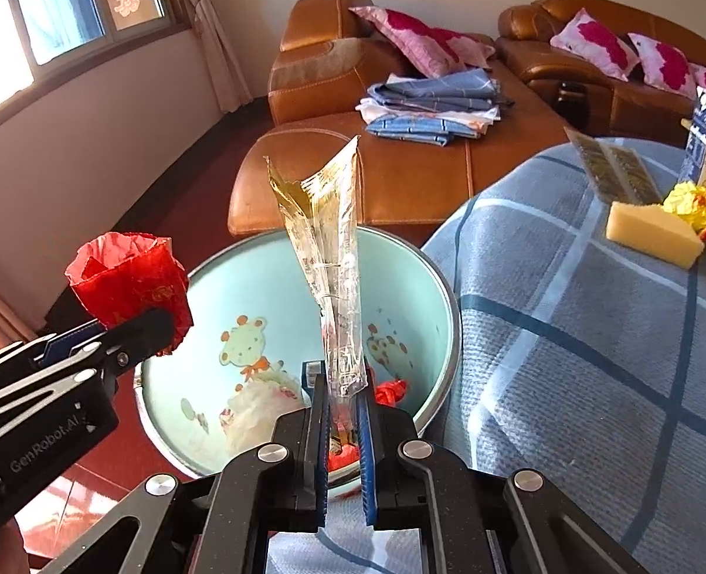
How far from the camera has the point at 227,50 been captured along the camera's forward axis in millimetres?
2010

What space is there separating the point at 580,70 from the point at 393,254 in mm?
1770

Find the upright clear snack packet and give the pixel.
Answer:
[331, 271]

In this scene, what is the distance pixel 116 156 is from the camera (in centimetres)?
142.8

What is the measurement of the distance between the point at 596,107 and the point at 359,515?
1936mm

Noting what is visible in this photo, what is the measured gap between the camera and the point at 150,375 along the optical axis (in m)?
0.219

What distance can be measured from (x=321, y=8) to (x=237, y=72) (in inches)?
50.48

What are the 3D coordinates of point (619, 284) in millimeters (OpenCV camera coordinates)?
(181, -3, 197)

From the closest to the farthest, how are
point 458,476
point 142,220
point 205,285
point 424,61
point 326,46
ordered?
point 458,476 → point 205,285 → point 326,46 → point 424,61 → point 142,220

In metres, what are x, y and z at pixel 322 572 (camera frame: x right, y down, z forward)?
(-0.019, 0.198, 0.194)

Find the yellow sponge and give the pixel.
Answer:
[650,228]

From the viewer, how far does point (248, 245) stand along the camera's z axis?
29.8cm

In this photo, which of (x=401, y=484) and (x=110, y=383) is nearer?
(x=401, y=484)

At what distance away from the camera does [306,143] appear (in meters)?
0.935

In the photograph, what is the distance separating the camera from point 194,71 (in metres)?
1.912

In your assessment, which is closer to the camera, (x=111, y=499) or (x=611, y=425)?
(x=611, y=425)

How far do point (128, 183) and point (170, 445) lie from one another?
1819 mm

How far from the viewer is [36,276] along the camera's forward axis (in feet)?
3.402

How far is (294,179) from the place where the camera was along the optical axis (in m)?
0.876

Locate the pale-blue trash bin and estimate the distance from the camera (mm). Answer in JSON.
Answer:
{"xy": [435, 282], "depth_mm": 232}
